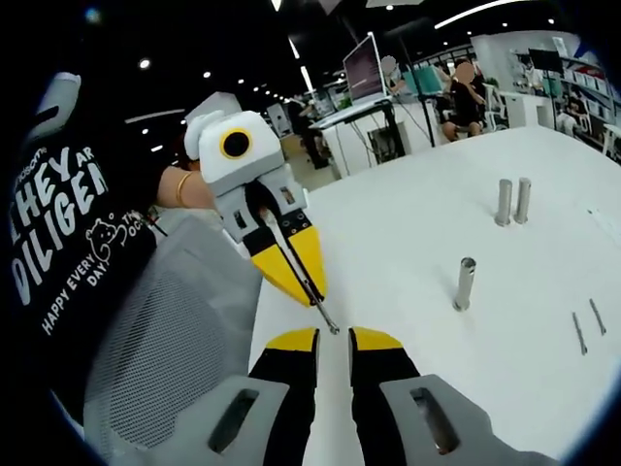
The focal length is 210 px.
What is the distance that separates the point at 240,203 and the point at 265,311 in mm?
170

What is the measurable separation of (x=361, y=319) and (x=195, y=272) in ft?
0.82

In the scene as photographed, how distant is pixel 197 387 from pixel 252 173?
26.8 centimetres

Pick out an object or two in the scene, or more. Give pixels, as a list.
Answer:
- cotter pin [320,309]

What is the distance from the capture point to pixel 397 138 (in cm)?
78.3

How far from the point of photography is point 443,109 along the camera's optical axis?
5.991 ft

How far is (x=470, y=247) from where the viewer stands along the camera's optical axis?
21.5cm

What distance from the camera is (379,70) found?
18.53 inches

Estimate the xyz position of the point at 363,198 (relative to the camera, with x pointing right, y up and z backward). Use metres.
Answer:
(0.083, 0.080, -0.423)

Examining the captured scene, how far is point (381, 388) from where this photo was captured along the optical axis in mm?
53

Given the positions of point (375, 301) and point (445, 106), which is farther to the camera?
point (445, 106)

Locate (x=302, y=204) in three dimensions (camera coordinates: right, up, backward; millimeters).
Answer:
(-17, 25, -161)

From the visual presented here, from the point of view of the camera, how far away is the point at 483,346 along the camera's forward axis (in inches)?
4.82

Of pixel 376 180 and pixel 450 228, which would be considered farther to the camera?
pixel 376 180

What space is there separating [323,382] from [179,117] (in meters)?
4.96

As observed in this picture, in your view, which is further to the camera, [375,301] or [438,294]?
[375,301]

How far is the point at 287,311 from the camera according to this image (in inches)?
10.10

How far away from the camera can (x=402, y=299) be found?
20.6 cm
